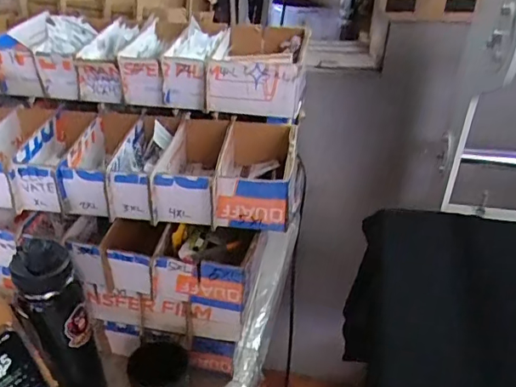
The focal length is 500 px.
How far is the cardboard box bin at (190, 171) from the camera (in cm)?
67.9
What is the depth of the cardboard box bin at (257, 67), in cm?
75.3
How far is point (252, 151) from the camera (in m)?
0.64
